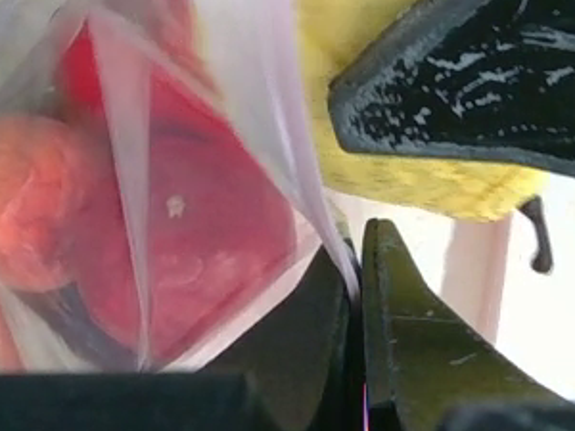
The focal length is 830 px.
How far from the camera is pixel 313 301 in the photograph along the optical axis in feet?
0.353

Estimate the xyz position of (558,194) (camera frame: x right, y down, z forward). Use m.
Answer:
(0.141, -0.011, 0.421)

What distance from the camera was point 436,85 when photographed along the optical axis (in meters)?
0.113

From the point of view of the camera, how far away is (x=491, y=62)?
10.8 centimetres

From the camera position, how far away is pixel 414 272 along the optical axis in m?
0.121

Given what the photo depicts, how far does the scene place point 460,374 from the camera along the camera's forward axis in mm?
84

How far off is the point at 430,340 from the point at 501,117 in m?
0.037

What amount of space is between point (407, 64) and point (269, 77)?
26 millimetres

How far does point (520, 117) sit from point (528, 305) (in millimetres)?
323

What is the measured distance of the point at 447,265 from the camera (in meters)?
0.410

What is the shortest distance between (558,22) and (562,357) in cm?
35.2

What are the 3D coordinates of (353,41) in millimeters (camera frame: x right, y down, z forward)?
(10, -27, 124)

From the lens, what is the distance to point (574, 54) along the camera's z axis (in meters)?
0.104

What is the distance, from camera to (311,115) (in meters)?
0.130

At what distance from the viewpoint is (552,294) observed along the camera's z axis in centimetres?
42.1

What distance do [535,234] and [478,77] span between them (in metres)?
0.327

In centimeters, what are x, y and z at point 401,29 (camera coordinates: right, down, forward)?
(1.6, -2.5, 11.1)
